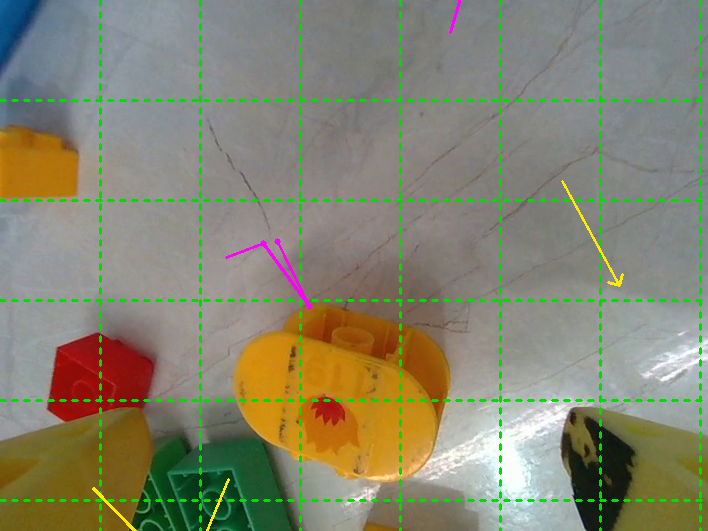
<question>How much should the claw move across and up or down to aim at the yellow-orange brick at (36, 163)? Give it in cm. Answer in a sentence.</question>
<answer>To face the yellow-orange brick at (36, 163) head-on, the hand should translate 12.1 cm to the left and 3.6 cm up.</answer>
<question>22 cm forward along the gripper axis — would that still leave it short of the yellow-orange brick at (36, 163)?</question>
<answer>no</answer>
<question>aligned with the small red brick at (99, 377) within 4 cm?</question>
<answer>no</answer>
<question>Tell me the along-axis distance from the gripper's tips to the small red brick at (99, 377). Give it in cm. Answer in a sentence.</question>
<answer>The approach-axis offset between the TCP and the small red brick at (99, 377) is 6.1 cm.</answer>
